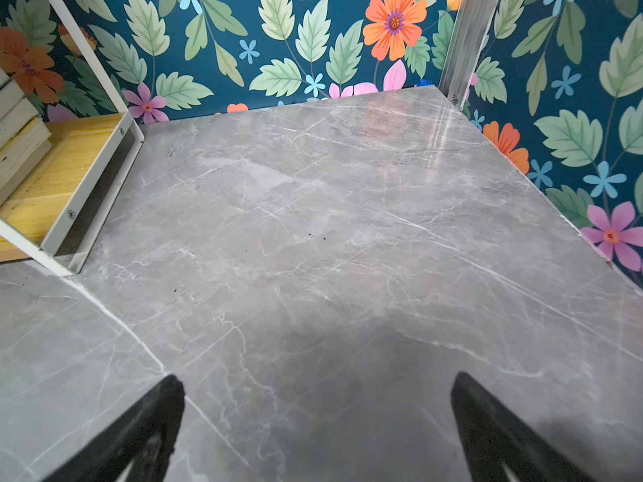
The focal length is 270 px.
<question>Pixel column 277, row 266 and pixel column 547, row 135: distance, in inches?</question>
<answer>about 13.0 inches</answer>
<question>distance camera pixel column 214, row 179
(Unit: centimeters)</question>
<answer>about 29.4 centimeters</answer>
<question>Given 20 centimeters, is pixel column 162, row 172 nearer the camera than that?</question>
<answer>no</answer>
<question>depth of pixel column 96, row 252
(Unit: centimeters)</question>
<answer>about 23.5 centimeters</answer>
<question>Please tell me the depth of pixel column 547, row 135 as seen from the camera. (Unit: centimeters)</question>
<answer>about 30.9 centimeters</answer>
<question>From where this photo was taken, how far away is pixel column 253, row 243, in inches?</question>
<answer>about 9.3 inches</answer>
